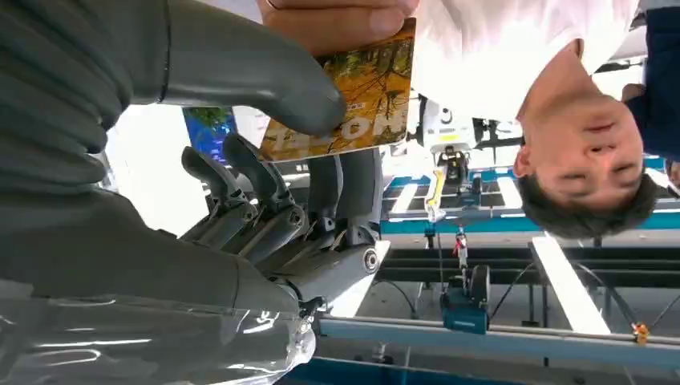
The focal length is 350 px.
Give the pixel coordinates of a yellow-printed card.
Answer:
(361, 96)

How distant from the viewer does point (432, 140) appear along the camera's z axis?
1586mm

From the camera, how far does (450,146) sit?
5.140ft

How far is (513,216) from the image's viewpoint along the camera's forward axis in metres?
2.285
